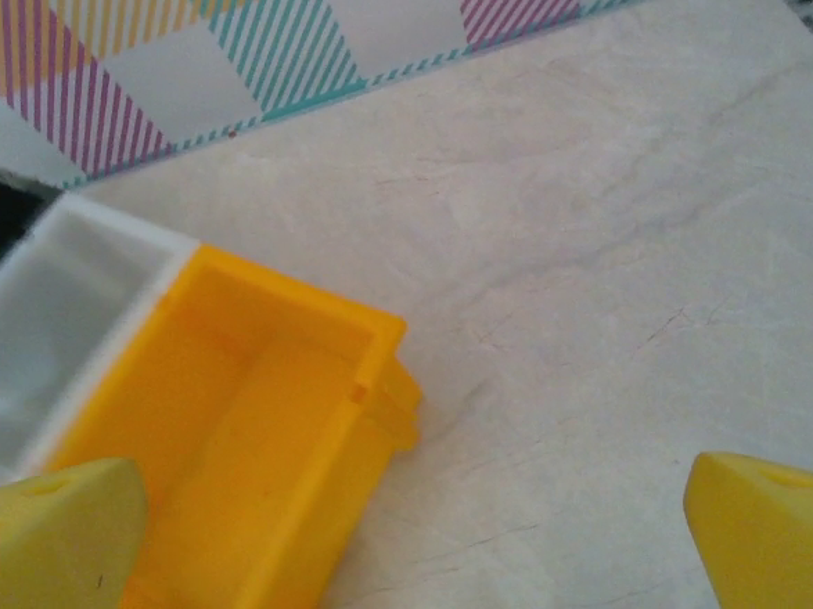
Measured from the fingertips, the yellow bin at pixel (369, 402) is 12 cm away.
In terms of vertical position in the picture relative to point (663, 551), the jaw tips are further up.
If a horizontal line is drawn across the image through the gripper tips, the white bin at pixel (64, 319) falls above it.
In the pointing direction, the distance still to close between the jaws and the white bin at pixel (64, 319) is 22 cm.
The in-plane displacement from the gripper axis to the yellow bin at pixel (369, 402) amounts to 2 cm left and 6 cm down.
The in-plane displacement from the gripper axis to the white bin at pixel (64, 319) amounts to 21 cm left and 10 cm down.
